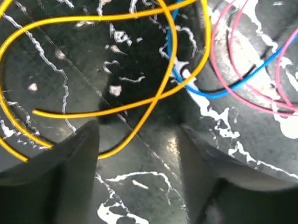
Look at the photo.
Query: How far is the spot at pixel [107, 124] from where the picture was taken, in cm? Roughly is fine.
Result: 16 centimetres.
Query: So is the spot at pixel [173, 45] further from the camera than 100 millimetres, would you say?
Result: Yep.
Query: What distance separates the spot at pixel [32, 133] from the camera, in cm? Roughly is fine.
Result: 16 centimetres.
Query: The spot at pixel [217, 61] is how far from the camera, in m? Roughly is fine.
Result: 0.14 metres.
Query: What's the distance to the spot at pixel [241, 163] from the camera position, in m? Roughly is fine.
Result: 0.09 metres.
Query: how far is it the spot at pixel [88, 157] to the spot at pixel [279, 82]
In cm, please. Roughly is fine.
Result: 10 centimetres.
